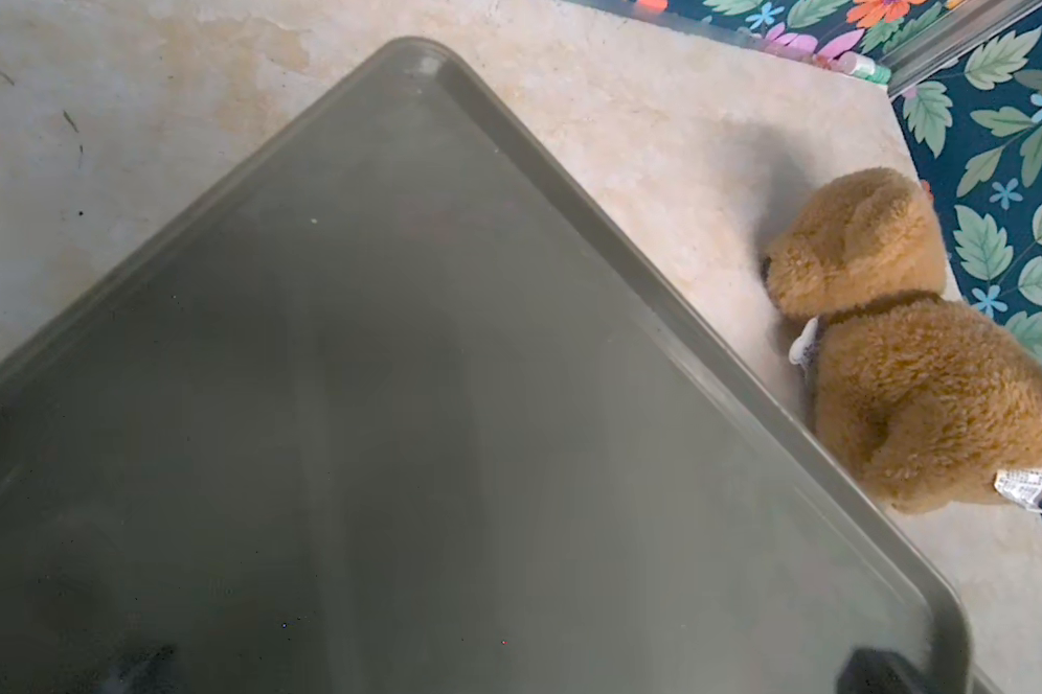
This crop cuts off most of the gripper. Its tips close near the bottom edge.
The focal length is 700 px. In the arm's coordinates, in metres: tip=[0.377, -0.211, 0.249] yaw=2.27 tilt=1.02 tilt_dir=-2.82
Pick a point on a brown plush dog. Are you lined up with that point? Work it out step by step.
Brown plush dog: at (939, 406)
Going straight down, the gripper lands at: (442, 679)
Offset right in the picture ≈ 0.370 m
Offset up in the picture ≈ 0.126 m
Picture right, in the arm's axes = (cos(yaw), sin(yaw)) = (cos(2.27), sin(2.27)) = (-0.644, 0.765)
Picture up, in the arm's axes = (-sin(yaw), cos(yaw)) = (-0.765, -0.644)
Move = offset right × picture right + offset up × picture up = 0.370 × (-0.644, 0.765) + 0.126 × (-0.765, -0.644) = (-0.335, 0.202) m
Goal = tip + move = (0.377, -0.211) + (-0.335, 0.202) = (0.042, -0.009) m
Length of the move = √((-0.335)² + 0.202²) = 0.391 m
Lined up (within 0.02 m)? 0.391 ≥ 0.02, so no
